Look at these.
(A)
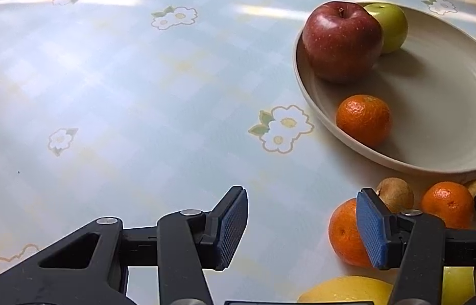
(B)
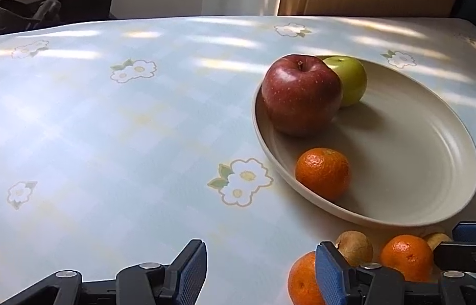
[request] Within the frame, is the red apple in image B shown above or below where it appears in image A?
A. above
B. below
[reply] B. below
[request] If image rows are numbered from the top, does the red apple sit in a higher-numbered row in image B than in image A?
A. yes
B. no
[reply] A. yes
